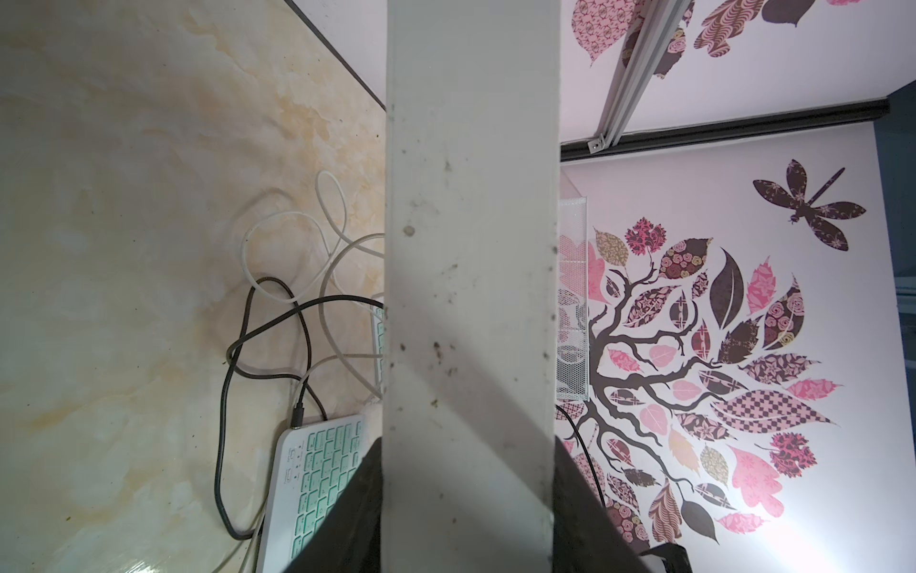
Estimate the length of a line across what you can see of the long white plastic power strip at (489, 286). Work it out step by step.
Physical size: about 3.8 cm
Edges: (386, 285), (556, 287)
Size in the image = sqrt((556 - 386)^2 + (287 - 285)^2) = 170 px
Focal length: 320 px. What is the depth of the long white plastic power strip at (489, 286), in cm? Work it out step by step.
Distance = focal length * physical size / size in the image = 320 * 3.8 / 170 = 7.2 cm
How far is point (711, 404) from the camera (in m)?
0.69
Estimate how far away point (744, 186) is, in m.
0.70
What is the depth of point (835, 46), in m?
0.50
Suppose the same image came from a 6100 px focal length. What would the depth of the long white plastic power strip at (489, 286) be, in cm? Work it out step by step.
Distance = focal length * physical size / size in the image = 6100 * 3.8 / 170 = 136.4 cm
